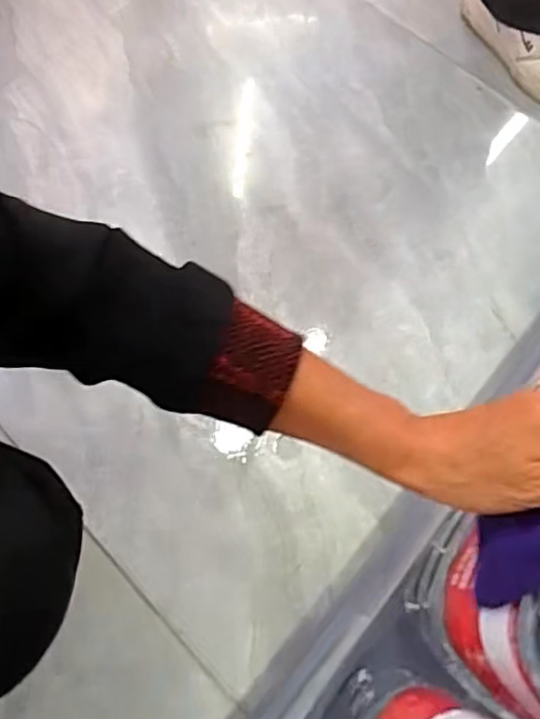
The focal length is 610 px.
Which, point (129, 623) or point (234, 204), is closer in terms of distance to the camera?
point (129, 623)

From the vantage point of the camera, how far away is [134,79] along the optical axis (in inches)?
31.34

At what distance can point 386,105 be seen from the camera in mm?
825

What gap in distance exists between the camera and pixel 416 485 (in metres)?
0.370

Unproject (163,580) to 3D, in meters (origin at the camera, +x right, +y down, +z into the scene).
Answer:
(-0.108, 0.205, 0.650)

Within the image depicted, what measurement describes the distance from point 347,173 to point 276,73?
18.4 cm

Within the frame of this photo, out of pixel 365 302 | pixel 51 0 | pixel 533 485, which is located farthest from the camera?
pixel 51 0

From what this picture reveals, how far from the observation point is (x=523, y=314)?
76.8cm

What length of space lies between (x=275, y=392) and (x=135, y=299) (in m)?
0.095

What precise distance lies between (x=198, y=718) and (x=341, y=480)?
0.807 feet

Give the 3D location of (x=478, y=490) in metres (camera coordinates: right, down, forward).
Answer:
(0.110, 0.064, 0.360)

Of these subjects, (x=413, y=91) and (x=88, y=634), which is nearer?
(x=88, y=634)

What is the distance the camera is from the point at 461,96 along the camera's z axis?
853mm

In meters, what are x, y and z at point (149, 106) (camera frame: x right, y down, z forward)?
(-0.167, -0.352, 0.783)

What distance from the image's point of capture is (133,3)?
33.45 inches

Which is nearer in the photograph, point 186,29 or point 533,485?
point 533,485

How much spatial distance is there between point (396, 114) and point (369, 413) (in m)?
0.603

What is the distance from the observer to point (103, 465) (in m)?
0.664

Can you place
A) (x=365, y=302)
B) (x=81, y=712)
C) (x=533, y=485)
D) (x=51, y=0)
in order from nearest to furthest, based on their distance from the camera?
(x=533, y=485), (x=81, y=712), (x=365, y=302), (x=51, y=0)

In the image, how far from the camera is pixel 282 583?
656 millimetres

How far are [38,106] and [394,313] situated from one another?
1.761 feet

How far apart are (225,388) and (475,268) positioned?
0.518m

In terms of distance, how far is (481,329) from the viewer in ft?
2.487
